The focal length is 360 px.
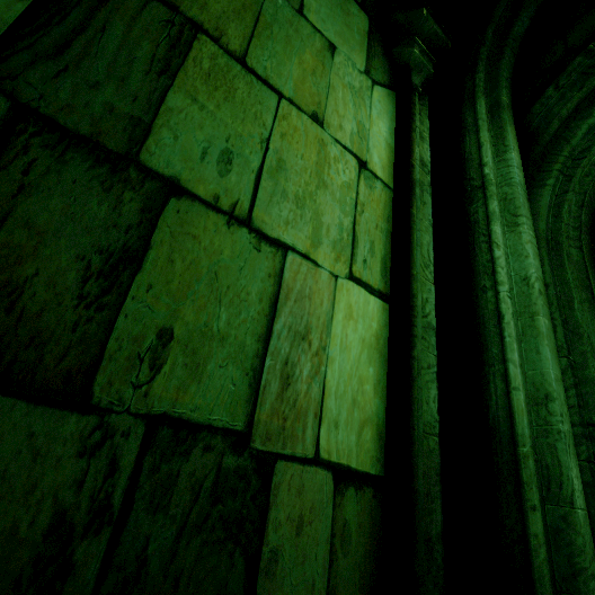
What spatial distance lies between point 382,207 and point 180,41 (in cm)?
109

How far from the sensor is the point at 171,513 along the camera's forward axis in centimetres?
87

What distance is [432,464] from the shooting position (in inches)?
55.8

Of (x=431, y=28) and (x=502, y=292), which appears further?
(x=431, y=28)

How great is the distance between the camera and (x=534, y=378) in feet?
5.20

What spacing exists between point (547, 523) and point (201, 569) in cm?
132

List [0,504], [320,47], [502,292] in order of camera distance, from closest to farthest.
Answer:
[0,504] → [502,292] → [320,47]

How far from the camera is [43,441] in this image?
2.55ft

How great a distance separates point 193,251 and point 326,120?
3.50ft

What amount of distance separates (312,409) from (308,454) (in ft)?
0.46

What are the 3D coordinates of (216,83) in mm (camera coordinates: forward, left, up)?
(1387, 299, 800)

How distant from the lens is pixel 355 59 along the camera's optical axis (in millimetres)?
2126

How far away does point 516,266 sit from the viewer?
1.86 meters

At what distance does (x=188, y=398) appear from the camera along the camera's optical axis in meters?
0.98

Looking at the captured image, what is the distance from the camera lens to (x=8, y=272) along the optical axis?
83 centimetres

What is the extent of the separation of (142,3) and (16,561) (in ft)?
5.30

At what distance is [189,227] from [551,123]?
268cm

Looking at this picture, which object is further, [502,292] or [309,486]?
[502,292]

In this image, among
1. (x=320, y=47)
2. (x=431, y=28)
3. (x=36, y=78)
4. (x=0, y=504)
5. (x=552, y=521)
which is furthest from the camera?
(x=431, y=28)

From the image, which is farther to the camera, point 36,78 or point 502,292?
point 502,292

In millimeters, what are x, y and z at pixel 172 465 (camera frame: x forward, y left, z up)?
(905, 308, -419)

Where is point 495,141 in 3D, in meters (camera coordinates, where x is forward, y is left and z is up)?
(2.32, -1.30, 1.02)

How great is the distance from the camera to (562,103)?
97.5 inches
